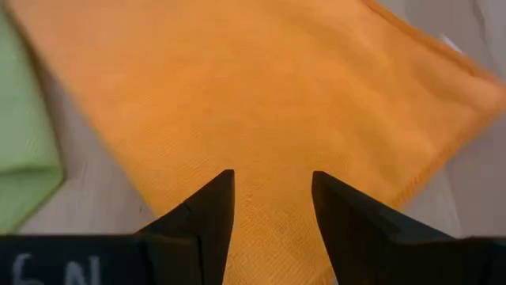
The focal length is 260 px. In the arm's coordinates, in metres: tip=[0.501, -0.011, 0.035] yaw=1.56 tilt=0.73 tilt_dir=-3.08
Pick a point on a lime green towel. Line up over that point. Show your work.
Lime green towel: pixel (30, 169)
Where the gripper would land: (276, 200)
Gap right in the picture: about -0.139 m
Gap up in the picture: about 0.016 m
Picture right, in the arm's axes = (cos(yaw), sin(yaw)) = (cos(1.56), sin(1.56)) = (0.011, 1.000)
Picture up, in the arm's axes = (-sin(yaw), cos(yaw)) = (-1.000, 0.011)
Move = gap right * picture right + gap up * picture up = -0.139 * (0.011, 1.000) + 0.016 * (-1.000, 0.011) = (-0.018, -0.139) m
Goal = tip + move = (0.501, -0.011) + (-0.018, -0.139) = (0.483, -0.150) m
Distance to move = sqrt((-0.018)^2 + (-0.139)^2) = 0.140 m
Already lined up (within 0.02 m)? 0.140 >= 0.02, so no
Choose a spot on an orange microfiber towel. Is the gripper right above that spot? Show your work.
Orange microfiber towel: pixel (277, 89)
Where the gripper would land: (276, 200)
Gap right in the picture: about 0.002 m
Gap up in the picture: about 0.068 m
Picture right, in the arm's axes = (cos(yaw), sin(yaw)) = (cos(1.56), sin(1.56)) = (0.011, 1.000)
Picture up, in the arm's axes = (-sin(yaw), cos(yaw)) = (-1.000, 0.011)
Move = gap right * picture right + gap up * picture up = 0.002 * (0.011, 1.000) + 0.068 * (-1.000, 0.011) = (-0.068, 0.003) m
Goal = tip + move = (0.501, -0.011) + (-0.068, 0.003) = (0.433, -0.008) m
Distance to move = sqrt((-0.068)^2 + 0.003^2) = 0.068 m
Lined up (within 0.02 m)? 0.068 >= 0.02, so no
